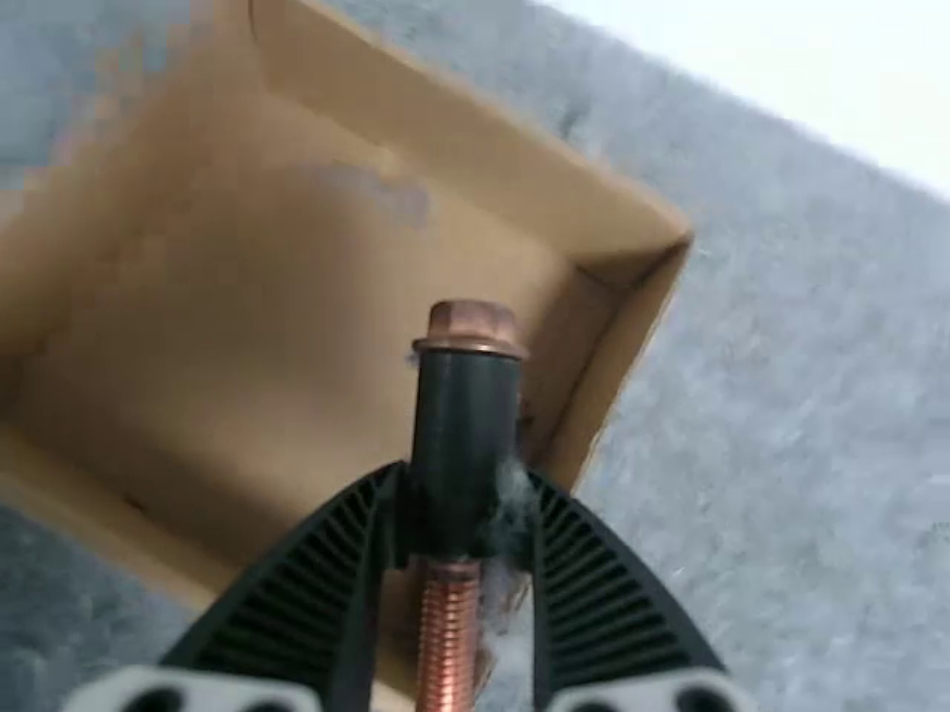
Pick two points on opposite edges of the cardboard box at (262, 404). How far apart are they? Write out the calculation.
Physical span ≈ 15.9 cm
Endpoints: (160, 587), (445, 80)
Apparent span = √((445 − 160)² + (587 − 80)²) = 582 px
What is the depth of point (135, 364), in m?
0.211
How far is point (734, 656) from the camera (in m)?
0.216
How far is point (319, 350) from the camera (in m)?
0.223
